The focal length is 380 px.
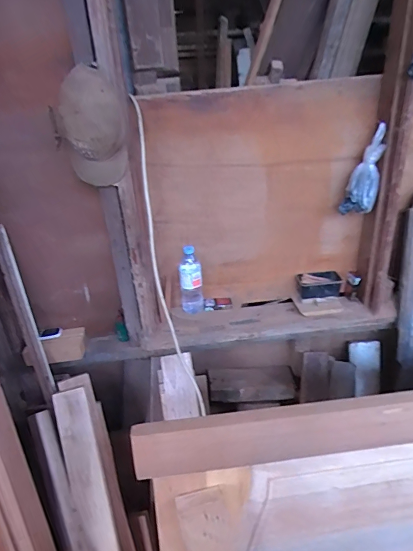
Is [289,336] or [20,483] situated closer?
[20,483]

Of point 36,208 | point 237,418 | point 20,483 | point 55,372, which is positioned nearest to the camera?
point 237,418

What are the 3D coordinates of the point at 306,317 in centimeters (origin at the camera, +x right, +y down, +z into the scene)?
(33.1, 13.9, 125.8)

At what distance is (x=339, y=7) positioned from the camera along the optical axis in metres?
0.91

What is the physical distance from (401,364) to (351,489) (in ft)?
2.01

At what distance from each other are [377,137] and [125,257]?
0.77m

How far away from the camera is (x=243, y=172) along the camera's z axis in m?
1.10

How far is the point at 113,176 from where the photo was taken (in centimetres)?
97.0

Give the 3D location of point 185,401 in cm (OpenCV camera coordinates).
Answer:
(-6.1, 37.3, 112.8)

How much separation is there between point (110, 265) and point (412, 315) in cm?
96.6

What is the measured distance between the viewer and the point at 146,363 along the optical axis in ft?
4.23

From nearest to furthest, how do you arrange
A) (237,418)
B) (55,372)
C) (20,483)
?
(237,418) → (20,483) → (55,372)

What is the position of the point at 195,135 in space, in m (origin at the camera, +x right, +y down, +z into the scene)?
(-0.030, -0.378, 1.024)

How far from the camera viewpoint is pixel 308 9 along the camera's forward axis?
0.93 metres

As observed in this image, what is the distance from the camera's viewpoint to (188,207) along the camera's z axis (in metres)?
1.14

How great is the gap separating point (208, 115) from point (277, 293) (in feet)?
2.06

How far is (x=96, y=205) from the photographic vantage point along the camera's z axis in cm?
106.3

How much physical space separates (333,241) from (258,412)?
0.72m

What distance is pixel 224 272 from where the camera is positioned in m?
1.27

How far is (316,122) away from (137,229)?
1.885ft

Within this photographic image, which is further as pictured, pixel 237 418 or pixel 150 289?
pixel 150 289

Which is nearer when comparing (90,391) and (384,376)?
(90,391)

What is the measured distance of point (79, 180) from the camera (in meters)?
1.02
